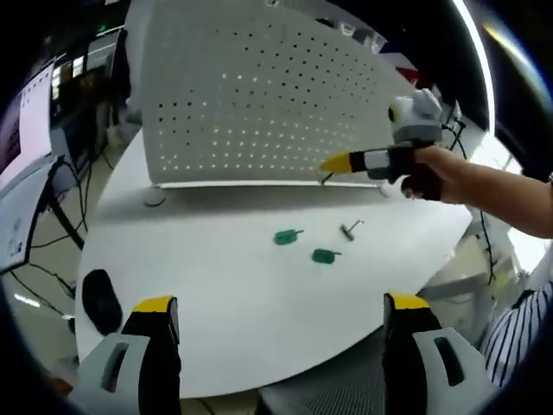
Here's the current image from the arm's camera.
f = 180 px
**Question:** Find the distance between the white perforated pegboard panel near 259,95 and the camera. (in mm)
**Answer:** about 270 millimetres

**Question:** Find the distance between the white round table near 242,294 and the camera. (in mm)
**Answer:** about 242 millimetres

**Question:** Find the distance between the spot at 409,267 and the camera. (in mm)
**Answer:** about 358 millimetres

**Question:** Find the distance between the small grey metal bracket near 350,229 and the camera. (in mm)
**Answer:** about 381 millimetres

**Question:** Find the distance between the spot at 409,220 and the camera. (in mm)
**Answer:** about 511 millimetres

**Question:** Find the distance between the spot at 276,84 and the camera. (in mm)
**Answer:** about 261 millimetres

